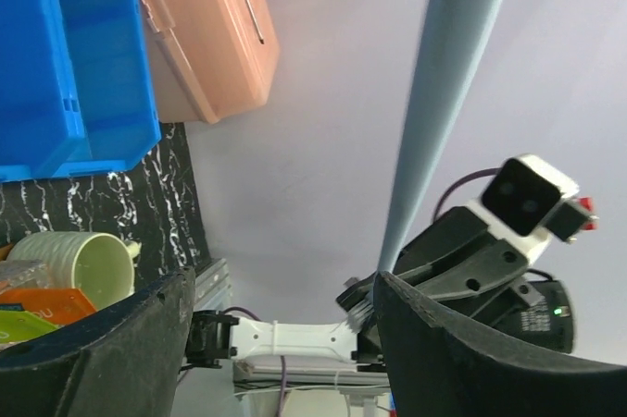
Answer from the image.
1. How much farther forward along the approach axis is the blue bin at column 29, row 97 than the fingertips, in millimetres? Number only.
265
2. The blue bin at column 29, row 97: left or right of the hand?
left
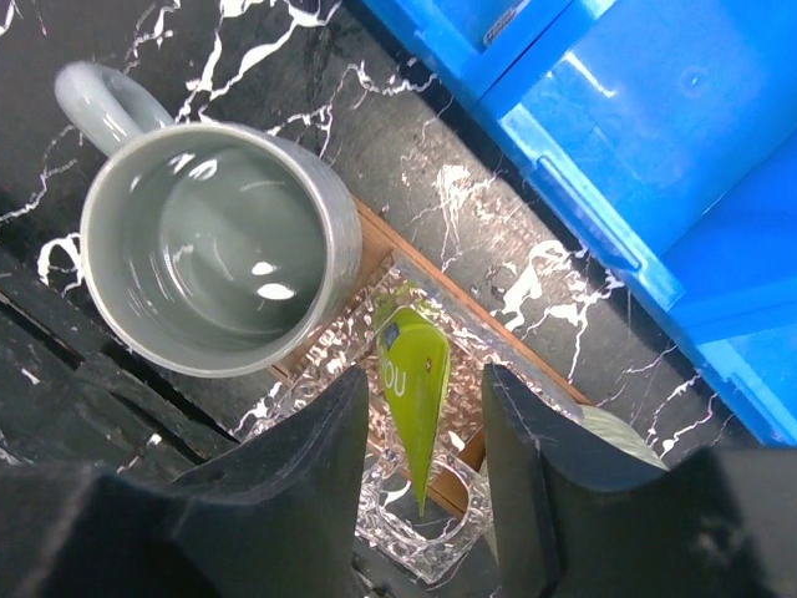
3. How much farther forward along the approach axis is the blue bin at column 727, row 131 than the fingertips, in millimetres? Number only.
195
4. The blue bin: left or right of the hand?
right
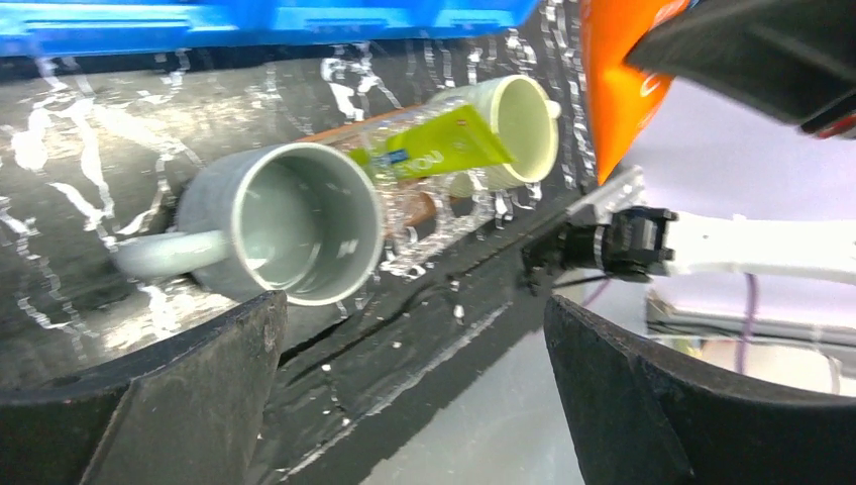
5. How much farther forward along the approach axis is the blue bin at column 58, row 27 than the fingertips, in millimetres? Number only.
134
6. The blue bin at column 58, row 27: left or right of the hand?
left
